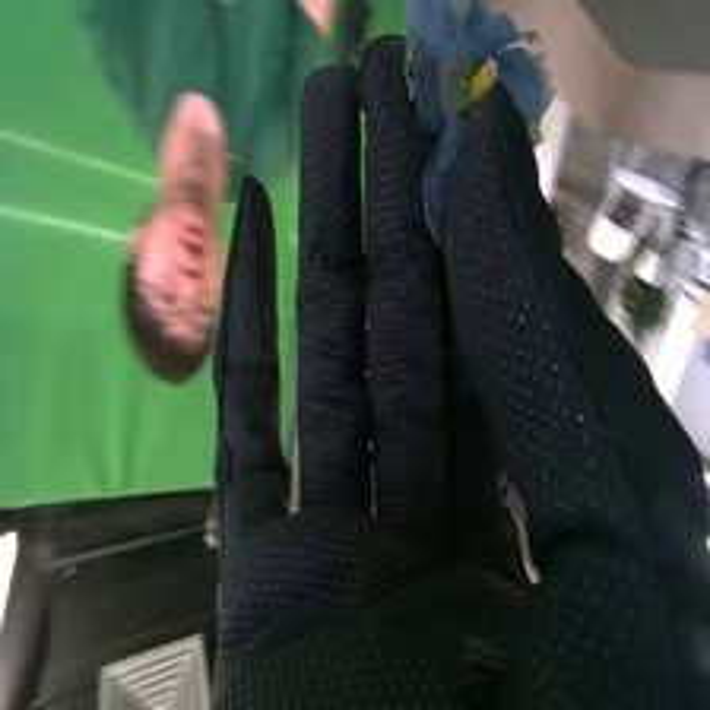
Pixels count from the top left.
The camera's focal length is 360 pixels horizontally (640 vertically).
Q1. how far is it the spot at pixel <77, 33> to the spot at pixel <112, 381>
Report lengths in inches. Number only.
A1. 22.9

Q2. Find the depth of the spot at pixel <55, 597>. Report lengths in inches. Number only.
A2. 89.0

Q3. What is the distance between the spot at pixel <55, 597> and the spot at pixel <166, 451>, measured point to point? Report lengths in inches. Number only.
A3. 66.3

